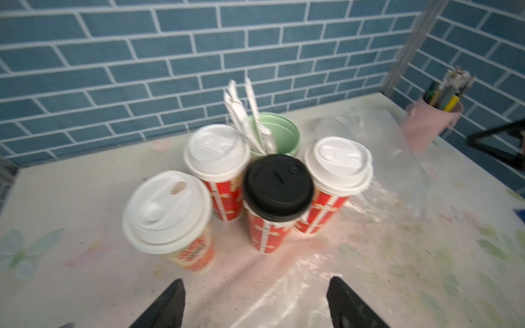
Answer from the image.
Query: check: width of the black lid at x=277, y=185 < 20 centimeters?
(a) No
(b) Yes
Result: b
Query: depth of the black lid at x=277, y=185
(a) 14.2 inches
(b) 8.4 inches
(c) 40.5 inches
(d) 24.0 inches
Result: b
